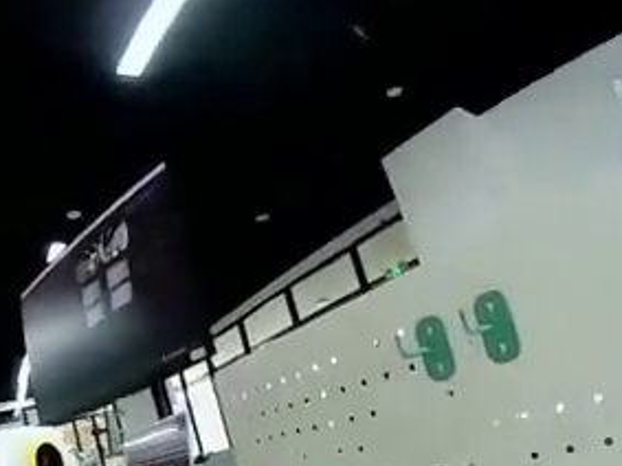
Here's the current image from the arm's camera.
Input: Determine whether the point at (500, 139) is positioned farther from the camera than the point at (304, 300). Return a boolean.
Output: false
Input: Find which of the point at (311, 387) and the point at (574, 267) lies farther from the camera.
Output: the point at (311, 387)
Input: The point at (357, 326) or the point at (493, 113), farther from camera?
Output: the point at (493, 113)
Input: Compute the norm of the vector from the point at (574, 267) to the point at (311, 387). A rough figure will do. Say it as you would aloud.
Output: twenty-six centimetres
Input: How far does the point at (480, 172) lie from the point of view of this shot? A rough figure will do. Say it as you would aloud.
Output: two hundred eighty-four centimetres
